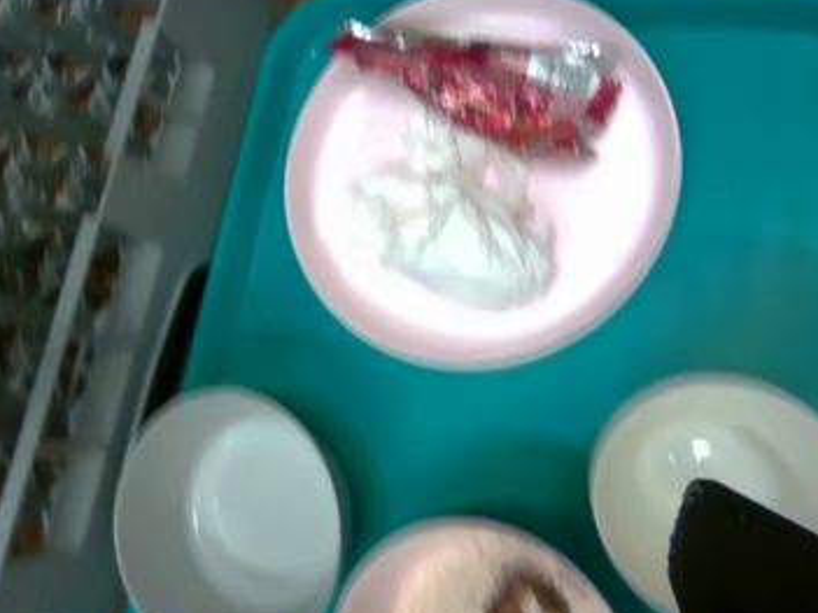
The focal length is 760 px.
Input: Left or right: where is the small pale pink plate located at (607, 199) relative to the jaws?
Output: Right
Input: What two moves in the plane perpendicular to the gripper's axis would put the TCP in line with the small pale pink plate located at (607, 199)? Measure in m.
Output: 0.131 m right, 0.051 m down
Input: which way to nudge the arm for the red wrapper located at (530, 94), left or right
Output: Right
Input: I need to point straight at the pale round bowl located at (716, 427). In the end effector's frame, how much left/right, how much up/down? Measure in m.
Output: 0.129 m right, 0.082 m down
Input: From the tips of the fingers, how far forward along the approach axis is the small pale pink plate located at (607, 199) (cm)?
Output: 24.3 cm
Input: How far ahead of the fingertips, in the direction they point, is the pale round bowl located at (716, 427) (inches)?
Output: 4.8 in
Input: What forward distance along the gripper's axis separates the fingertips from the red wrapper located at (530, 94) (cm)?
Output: 27.2 cm
